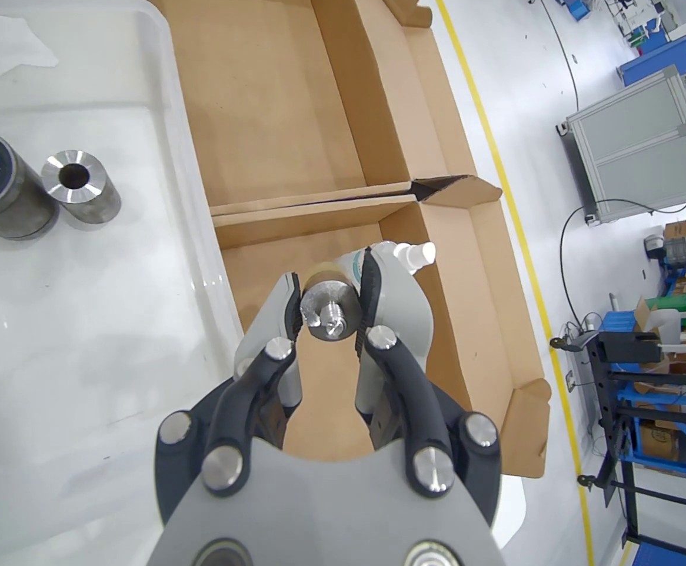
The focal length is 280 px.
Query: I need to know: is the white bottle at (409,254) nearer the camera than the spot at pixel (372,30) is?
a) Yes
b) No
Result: a)
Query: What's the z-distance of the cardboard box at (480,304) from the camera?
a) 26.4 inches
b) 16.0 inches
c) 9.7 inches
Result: b)
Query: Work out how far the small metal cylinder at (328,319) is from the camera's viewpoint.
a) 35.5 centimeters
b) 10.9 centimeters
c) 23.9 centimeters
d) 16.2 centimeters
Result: b)
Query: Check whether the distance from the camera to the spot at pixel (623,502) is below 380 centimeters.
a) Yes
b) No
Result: a)
